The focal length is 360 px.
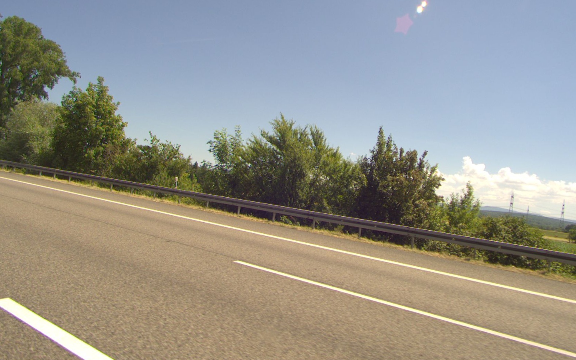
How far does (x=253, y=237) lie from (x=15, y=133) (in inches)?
1384

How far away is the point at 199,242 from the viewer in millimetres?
8605

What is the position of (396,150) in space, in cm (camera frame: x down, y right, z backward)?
(-126, 478, -1581)

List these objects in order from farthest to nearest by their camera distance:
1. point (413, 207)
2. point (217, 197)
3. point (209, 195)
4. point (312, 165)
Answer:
point (217, 197), point (312, 165), point (209, 195), point (413, 207)

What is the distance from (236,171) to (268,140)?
8.64 feet

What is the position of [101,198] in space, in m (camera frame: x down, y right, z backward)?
(0.84, -8.45, -16.73)

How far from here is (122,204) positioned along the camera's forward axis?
605 inches

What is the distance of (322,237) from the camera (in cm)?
1284

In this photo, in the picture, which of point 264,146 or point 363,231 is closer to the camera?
point 363,231

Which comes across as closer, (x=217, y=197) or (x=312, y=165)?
(x=312, y=165)

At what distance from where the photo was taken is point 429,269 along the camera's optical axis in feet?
29.2

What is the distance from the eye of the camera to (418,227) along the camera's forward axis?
581 inches

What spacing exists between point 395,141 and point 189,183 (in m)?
16.1

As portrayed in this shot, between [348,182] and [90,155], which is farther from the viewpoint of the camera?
[90,155]

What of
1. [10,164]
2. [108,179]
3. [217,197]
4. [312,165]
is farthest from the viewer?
[10,164]

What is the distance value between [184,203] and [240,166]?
407 cm

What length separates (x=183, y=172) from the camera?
82.7 feet

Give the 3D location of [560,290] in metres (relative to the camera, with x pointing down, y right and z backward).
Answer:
(2.51, 6.46, -8.30)

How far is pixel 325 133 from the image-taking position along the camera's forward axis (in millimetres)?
19371

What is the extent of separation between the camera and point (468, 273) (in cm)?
903

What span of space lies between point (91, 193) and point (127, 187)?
1.89 metres

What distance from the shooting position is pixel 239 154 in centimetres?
1950

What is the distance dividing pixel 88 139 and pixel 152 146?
6.90 metres
